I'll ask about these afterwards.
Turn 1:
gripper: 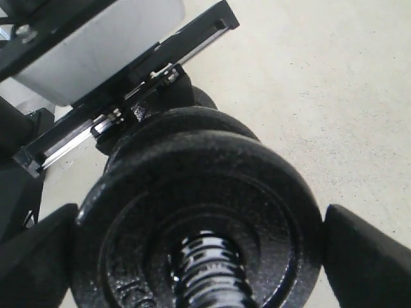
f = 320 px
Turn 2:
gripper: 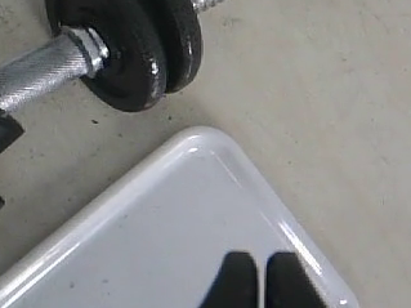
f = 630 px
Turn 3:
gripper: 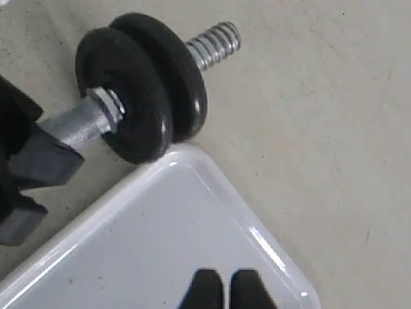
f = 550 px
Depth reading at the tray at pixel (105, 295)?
approximately 15.4 inches

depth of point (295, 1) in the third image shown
approximately 18.9 inches

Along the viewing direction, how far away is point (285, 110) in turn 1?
approximately 13.7 inches

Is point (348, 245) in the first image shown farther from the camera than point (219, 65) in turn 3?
no

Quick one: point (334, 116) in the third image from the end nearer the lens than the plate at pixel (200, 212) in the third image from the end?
no

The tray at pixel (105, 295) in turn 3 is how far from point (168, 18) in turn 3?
approximately 8.5 inches

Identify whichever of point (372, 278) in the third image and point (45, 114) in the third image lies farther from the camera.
point (372, 278) in the third image

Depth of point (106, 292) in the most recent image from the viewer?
approximately 15.4 inches

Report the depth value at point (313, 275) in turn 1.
approximately 4.5 inches

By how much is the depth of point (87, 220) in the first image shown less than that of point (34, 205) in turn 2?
11.4 inches

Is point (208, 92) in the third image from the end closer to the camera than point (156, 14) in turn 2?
no

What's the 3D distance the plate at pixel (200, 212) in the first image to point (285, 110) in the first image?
approximately 10.6 inches

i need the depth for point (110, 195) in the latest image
approximately 15.8 inches

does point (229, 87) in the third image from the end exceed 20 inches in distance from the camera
no

